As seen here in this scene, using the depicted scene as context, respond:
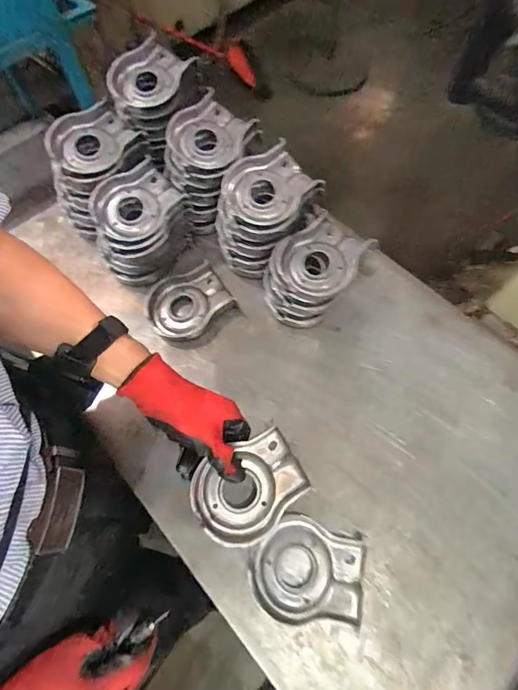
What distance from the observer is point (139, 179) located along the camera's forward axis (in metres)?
0.560

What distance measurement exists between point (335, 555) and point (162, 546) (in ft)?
1.198

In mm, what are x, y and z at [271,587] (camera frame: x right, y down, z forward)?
(14, 264, 439)

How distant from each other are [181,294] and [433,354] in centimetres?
37.9

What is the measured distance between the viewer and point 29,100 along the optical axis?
158.4 centimetres

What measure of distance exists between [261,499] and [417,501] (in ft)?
0.626

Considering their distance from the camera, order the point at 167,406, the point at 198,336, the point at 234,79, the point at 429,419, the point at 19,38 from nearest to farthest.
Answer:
the point at 167,406
the point at 429,419
the point at 198,336
the point at 19,38
the point at 234,79

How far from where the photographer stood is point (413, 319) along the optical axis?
1.911 feet

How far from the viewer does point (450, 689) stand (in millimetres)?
402

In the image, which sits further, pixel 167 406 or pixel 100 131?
pixel 100 131

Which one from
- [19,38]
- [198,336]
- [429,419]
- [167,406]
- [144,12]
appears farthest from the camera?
[144,12]

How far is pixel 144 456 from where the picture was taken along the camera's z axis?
51.0 cm

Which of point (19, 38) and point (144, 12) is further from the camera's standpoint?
point (144, 12)

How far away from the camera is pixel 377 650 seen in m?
0.420

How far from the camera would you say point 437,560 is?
0.450 meters

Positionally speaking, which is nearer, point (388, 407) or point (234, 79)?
point (388, 407)

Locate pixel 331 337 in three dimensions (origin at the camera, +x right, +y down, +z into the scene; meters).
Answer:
(0.106, -0.013, 0.563)

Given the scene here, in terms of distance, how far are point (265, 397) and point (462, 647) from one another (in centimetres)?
33.5

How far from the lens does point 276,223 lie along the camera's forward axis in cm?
50.7

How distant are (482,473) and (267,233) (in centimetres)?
41.1

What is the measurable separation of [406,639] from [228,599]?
0.191 meters

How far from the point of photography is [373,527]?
465 mm

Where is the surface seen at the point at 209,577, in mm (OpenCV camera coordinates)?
(-55, 257, 448)
